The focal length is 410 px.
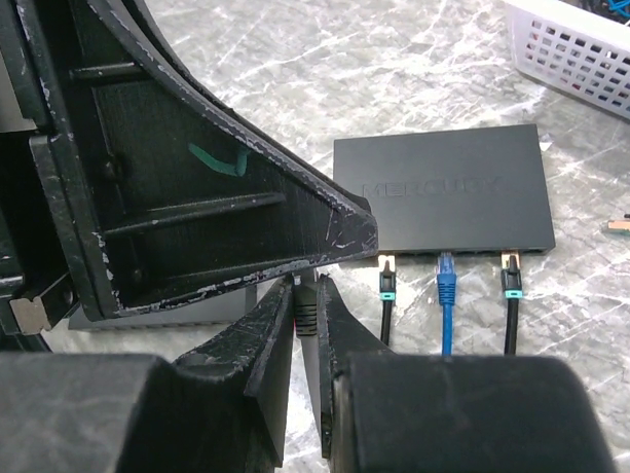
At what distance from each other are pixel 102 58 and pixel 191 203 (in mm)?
41

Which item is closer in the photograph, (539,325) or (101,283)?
(101,283)

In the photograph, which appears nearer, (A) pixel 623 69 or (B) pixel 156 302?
(B) pixel 156 302

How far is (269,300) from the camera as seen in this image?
4.59 inches

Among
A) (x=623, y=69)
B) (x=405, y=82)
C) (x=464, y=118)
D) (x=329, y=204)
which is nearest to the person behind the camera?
(x=329, y=204)

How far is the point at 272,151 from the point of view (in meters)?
0.115

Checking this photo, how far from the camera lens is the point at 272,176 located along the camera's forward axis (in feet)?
0.386

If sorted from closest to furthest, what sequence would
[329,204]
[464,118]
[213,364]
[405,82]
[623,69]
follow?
[213,364], [329,204], [623,69], [464,118], [405,82]

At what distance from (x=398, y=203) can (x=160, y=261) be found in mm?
223

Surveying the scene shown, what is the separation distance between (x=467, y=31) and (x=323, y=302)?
14.37 inches

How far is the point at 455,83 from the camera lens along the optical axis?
0.361 m

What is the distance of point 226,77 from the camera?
0.422 m

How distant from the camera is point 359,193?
1.049 feet

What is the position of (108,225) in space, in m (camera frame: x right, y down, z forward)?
(-0.053, -0.003, 0.103)

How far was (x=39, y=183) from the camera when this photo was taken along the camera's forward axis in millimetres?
100

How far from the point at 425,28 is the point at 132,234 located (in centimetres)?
37.9

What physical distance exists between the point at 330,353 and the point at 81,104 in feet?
0.269

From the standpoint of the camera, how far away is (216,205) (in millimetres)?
115

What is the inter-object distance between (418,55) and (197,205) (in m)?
0.338

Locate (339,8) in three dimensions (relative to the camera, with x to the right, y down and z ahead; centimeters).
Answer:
(2.6, -23.8, 41.9)

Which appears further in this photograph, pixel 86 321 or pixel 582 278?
pixel 86 321

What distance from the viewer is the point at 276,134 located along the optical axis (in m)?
0.385

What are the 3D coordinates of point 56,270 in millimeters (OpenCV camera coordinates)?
(-66, 9, 102)
